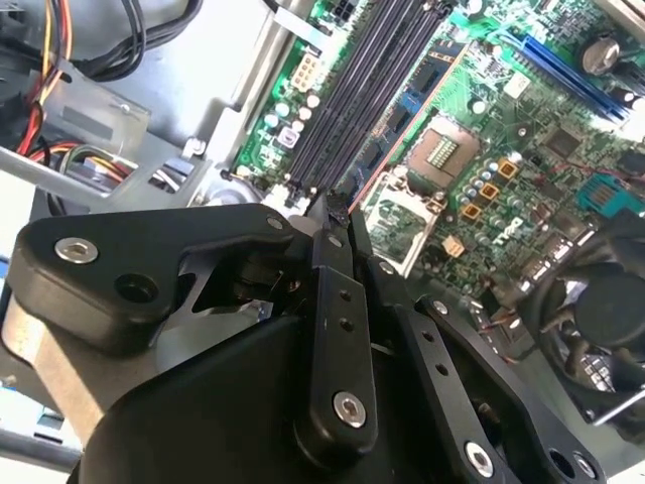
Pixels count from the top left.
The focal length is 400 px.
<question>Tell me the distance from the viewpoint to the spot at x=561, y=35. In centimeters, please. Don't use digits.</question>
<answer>Twenty-three centimetres.</answer>
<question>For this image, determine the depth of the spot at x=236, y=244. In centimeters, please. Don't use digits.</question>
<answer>Ten centimetres.</answer>
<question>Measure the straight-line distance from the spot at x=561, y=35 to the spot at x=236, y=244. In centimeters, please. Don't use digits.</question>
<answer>Twenty-five centimetres.</answer>
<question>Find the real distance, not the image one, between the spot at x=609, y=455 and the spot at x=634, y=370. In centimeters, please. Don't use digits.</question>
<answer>Five centimetres.</answer>
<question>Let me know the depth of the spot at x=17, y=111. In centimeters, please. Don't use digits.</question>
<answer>Twenty centimetres.</answer>
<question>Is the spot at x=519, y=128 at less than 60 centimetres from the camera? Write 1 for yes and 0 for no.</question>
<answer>1</answer>
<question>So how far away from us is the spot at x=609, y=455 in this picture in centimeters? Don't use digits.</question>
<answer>Twenty-one centimetres.</answer>
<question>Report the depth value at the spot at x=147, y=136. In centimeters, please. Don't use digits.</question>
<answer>Twenty-six centimetres.</answer>
